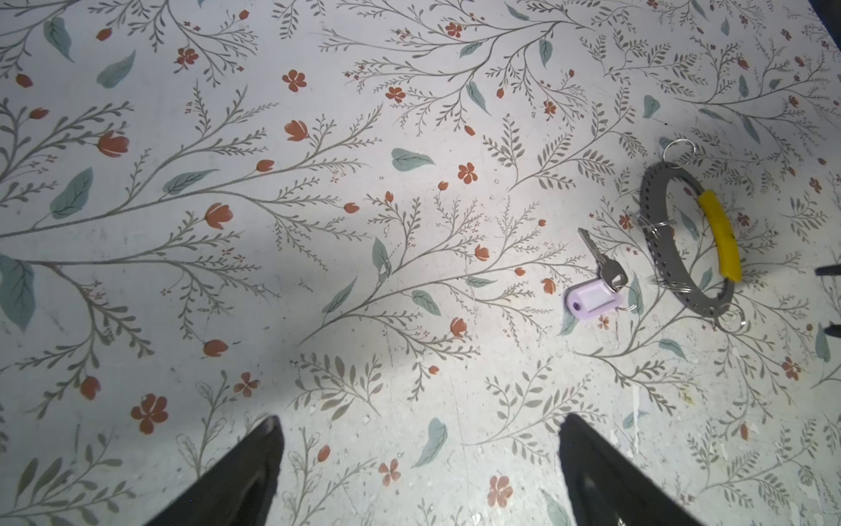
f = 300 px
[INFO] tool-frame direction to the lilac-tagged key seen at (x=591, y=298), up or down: down
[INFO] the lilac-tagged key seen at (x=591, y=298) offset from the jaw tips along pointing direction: 12 centimetres
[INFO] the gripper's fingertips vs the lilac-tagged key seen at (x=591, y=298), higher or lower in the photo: lower
